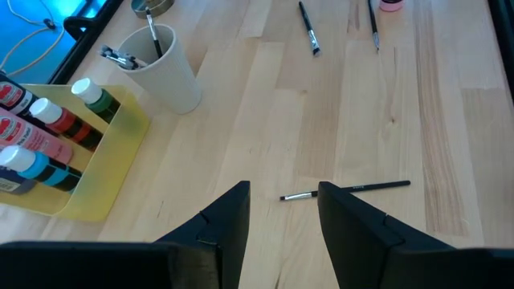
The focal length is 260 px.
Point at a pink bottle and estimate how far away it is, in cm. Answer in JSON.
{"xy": [20, 133], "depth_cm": 33.8}
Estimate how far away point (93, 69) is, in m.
0.52
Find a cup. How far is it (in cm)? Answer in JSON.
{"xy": [166, 79], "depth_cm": 32.7}
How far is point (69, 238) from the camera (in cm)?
34.3
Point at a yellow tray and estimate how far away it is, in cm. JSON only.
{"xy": [104, 165], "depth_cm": 32.7}
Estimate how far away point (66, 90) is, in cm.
39.6
